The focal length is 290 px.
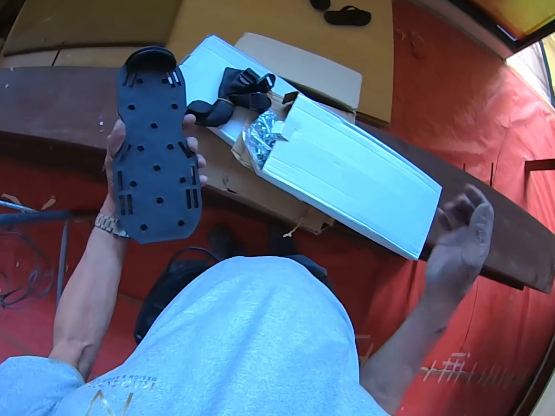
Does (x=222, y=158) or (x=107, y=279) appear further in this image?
(x=222, y=158)

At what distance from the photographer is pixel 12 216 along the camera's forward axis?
523 millimetres

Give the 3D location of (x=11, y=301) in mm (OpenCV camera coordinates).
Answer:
(-747, 266, 543)

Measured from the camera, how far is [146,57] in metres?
0.370

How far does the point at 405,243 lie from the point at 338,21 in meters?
1.275

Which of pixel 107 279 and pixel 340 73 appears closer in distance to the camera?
pixel 107 279

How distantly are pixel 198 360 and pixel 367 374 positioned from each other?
0.996 ft

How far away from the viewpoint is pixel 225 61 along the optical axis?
0.474m

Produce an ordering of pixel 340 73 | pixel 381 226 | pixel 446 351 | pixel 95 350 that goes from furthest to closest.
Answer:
pixel 446 351, pixel 340 73, pixel 381 226, pixel 95 350

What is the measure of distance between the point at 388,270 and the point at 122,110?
1510 mm

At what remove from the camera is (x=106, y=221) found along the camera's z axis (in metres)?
0.388

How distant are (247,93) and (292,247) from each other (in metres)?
1.078

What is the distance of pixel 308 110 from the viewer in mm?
459

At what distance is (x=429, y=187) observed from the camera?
49.2cm

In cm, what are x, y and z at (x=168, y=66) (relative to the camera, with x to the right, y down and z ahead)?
(-15.8, -22.5, 39.5)

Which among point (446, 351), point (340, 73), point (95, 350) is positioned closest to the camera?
point (95, 350)

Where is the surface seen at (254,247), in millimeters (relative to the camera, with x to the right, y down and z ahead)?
(-112, 198, 1448)

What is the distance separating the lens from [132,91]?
36.7 centimetres

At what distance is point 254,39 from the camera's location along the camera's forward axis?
1.798 feet

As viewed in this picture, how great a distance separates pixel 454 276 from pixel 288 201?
0.304m

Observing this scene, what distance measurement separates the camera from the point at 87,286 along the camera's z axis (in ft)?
1.151

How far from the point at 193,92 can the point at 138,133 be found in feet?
0.456
